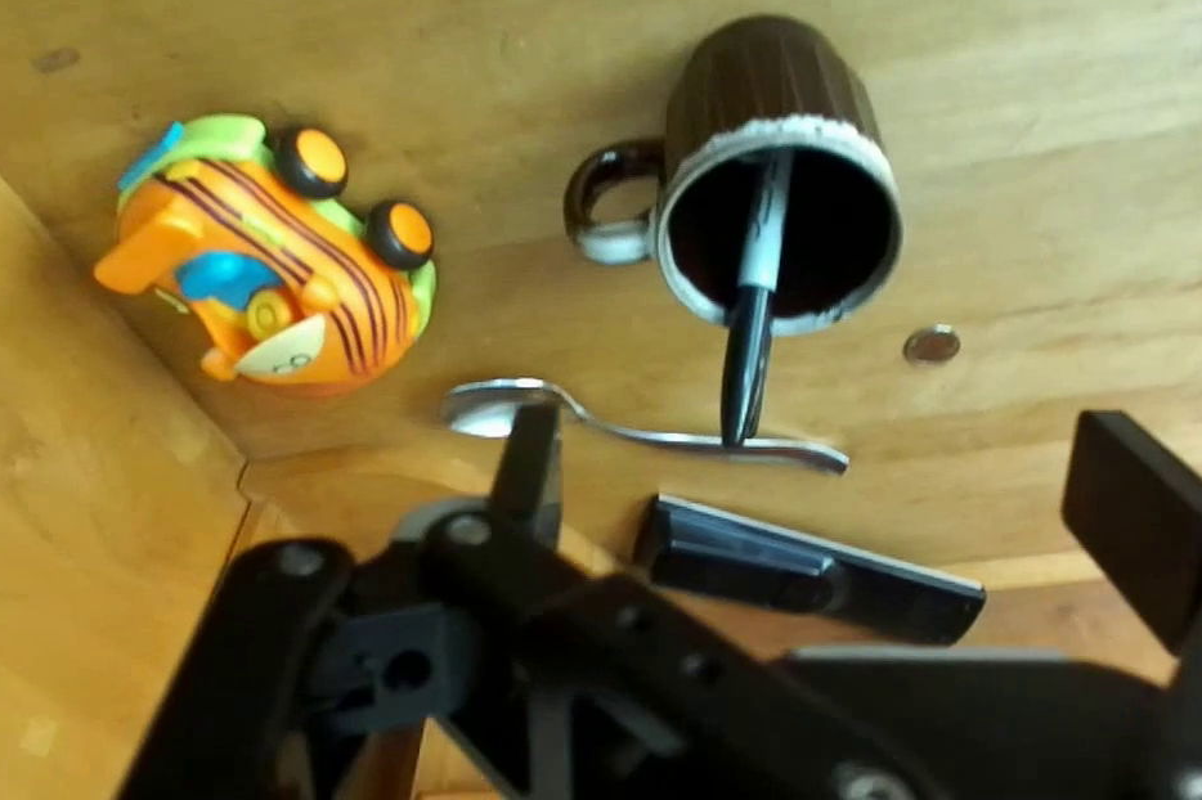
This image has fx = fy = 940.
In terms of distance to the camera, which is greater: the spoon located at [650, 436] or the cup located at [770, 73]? The spoon, it's more distant.
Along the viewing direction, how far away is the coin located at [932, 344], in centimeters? Looks like 42.1 centimeters.
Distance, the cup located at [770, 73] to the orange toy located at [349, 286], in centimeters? 15.9 centimeters
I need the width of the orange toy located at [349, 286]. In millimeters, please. 77 millimeters wide.
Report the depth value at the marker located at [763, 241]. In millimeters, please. Roughly 283 millimeters from the viewpoint.
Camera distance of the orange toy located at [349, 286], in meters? Estimated at 0.327 meters.
